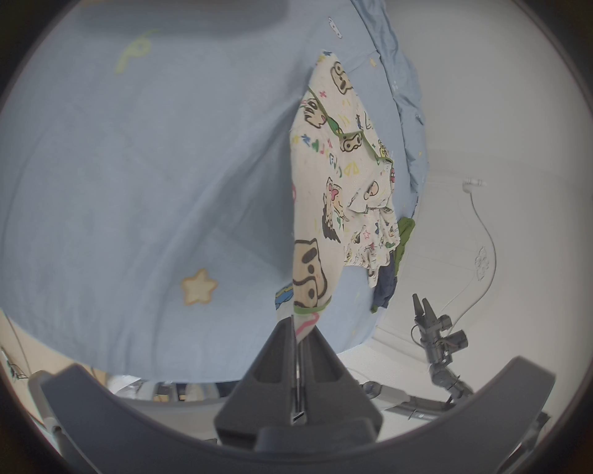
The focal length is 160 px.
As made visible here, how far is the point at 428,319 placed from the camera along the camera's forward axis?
331 mm

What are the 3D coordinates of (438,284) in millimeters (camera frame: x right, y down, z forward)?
(856, 287, 751)

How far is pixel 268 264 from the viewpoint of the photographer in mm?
185

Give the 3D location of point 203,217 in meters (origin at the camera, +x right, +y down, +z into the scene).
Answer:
(-0.078, -0.017, 0.123)

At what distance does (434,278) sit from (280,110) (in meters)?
1.14

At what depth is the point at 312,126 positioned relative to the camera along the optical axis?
4.65 inches

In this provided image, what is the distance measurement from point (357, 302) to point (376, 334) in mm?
597

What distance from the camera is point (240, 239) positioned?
153mm

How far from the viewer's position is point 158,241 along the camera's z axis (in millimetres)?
100

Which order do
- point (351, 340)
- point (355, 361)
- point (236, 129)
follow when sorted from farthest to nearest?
point (355, 361), point (351, 340), point (236, 129)

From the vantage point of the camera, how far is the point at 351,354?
0.82 meters

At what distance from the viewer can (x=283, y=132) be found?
0.15m

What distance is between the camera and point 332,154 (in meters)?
0.14

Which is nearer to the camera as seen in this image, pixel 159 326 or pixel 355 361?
pixel 159 326

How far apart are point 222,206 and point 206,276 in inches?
2.59

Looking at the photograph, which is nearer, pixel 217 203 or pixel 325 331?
pixel 217 203

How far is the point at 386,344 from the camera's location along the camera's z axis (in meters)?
0.77

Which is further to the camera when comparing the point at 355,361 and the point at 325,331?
the point at 355,361

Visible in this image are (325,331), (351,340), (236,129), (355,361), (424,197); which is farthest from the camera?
(424,197)

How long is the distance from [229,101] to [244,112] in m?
0.02

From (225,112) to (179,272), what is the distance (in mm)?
143

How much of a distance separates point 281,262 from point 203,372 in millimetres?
173

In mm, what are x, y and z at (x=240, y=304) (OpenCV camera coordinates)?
(-63, 75, 168)
